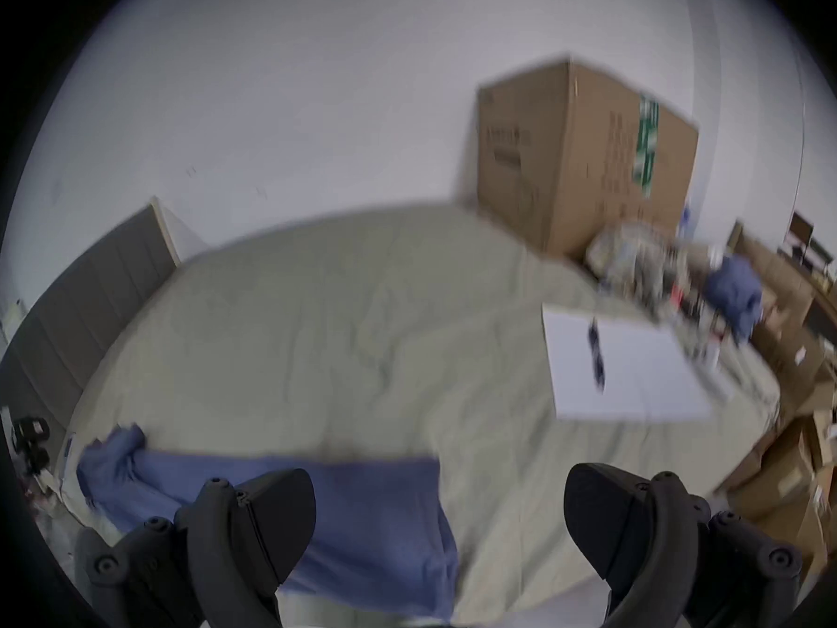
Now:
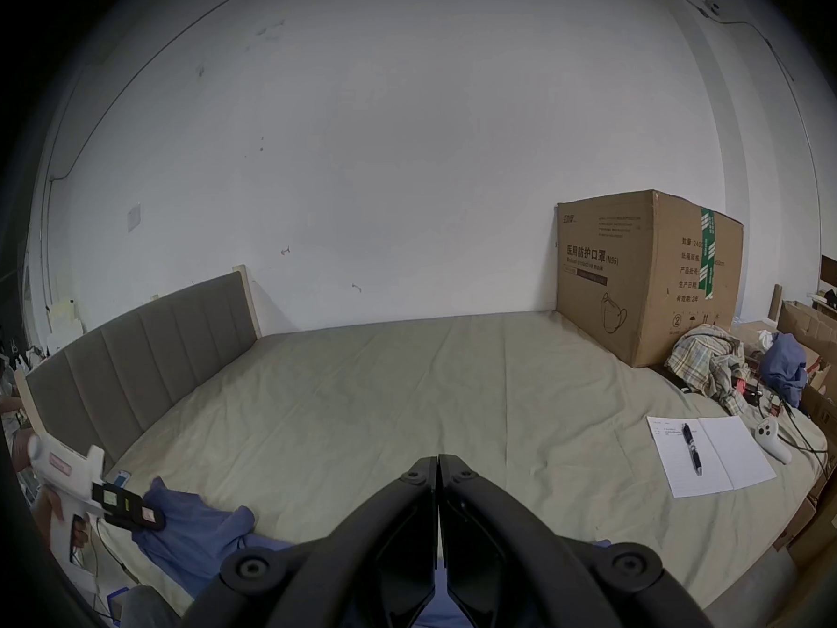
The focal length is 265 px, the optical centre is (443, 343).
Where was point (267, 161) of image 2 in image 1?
out of view
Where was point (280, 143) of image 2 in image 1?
out of view
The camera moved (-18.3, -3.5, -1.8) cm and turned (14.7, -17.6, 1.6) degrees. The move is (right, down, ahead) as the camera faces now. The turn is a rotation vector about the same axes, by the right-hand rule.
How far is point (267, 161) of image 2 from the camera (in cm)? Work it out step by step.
Match in image 1: out of view, so can't triangulate
Depth by eye ≈ 86.9 cm
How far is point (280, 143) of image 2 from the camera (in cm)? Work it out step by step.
Match in image 1: out of view, so can't triangulate
Depth by eye ≈ 84.0 cm
